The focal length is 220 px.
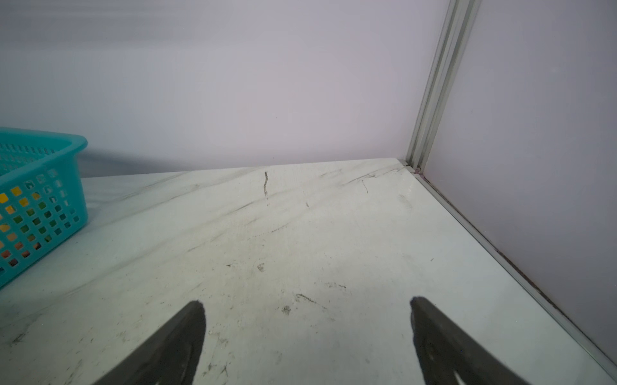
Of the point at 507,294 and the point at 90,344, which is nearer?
the point at 90,344

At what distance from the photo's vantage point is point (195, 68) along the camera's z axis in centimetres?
34.8

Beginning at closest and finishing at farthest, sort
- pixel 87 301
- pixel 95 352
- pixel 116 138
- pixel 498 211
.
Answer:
pixel 95 352, pixel 87 301, pixel 498 211, pixel 116 138

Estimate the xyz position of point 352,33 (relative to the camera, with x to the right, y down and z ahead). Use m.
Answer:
(0.078, -0.234, 0.354)

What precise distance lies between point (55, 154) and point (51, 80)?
201 mm

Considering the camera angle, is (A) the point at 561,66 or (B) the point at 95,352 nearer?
(B) the point at 95,352

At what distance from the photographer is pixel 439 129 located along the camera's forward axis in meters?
0.426

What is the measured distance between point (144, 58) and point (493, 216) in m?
0.582

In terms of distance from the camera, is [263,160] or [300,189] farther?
[263,160]

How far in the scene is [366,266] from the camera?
0.255 metres

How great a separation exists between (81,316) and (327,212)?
286mm

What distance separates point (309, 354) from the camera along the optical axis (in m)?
0.186

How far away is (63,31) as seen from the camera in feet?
0.996

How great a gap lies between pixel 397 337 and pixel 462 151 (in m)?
0.322

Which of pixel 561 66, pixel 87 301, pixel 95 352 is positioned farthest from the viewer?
pixel 561 66

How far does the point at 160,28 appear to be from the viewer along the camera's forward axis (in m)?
0.316

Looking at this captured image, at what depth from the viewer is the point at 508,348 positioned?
19.2 centimetres

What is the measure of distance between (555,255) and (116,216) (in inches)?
22.60

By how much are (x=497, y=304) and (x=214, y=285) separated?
29.6cm

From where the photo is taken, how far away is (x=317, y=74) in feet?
1.240

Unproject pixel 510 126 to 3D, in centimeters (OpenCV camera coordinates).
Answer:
(28.6, -7.7, 30.0)

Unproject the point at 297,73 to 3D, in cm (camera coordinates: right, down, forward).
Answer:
(-1.3, -18.2, 37.3)

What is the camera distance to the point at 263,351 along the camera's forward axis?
186mm
